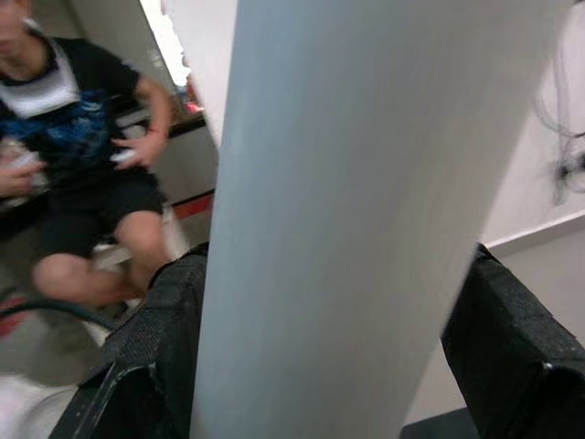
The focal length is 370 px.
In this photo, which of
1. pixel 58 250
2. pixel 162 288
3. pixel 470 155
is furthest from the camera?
pixel 58 250

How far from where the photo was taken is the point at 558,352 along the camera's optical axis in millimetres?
59

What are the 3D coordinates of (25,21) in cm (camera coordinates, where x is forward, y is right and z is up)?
(94.9, -69.7, 50.3)

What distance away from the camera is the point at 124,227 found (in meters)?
1.015

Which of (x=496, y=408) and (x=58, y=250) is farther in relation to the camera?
(x=58, y=250)

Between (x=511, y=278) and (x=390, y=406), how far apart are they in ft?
0.114

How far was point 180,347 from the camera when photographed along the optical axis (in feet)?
0.222

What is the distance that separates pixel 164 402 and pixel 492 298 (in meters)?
0.061

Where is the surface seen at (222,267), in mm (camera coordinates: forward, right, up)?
(60, -12, -8)

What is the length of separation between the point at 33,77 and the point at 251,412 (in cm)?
127.4

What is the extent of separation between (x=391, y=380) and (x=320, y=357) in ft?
0.049

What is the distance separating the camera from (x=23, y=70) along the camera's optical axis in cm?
100.0

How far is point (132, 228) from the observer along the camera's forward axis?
1007mm

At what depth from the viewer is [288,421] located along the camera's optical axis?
6.2 centimetres

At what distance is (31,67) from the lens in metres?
1.005

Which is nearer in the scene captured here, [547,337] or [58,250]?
[547,337]

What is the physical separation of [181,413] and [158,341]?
0.050 feet

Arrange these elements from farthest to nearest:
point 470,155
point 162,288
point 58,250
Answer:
point 58,250, point 162,288, point 470,155

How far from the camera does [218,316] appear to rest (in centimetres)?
6.2

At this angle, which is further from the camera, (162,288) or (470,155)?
(162,288)

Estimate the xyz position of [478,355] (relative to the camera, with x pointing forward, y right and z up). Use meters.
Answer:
(0.071, 0.036, -0.027)

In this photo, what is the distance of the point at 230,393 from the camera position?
0.063 meters
